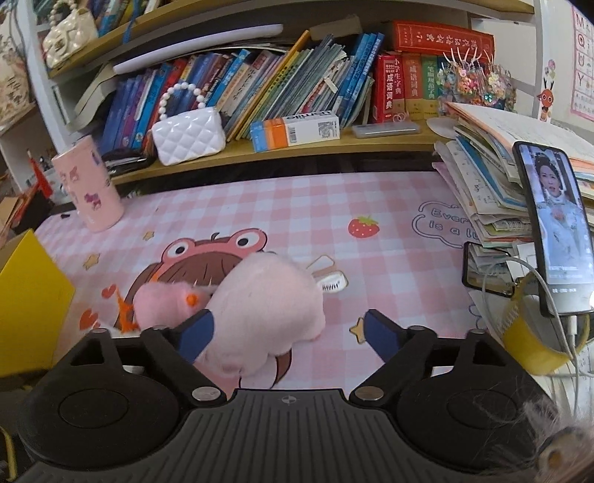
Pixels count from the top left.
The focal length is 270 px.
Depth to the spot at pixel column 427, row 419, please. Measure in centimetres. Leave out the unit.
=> 4.5
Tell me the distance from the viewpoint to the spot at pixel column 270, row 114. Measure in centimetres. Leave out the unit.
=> 44.4
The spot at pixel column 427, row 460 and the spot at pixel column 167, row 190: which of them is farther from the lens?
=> spot at pixel column 167, row 190
